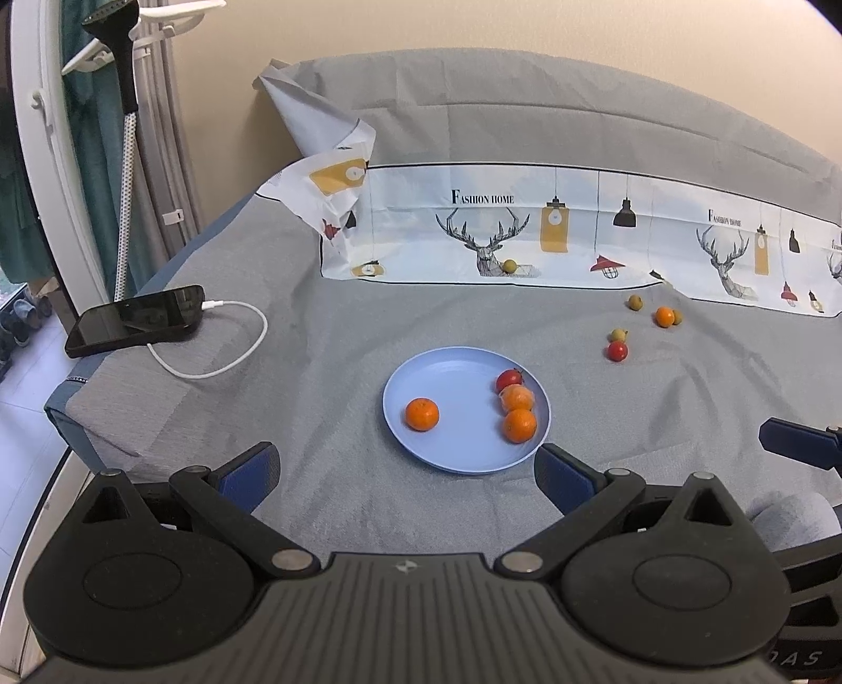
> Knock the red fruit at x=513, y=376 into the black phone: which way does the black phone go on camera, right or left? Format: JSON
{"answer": "left"}
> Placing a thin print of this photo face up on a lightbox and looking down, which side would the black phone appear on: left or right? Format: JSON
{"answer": "left"}
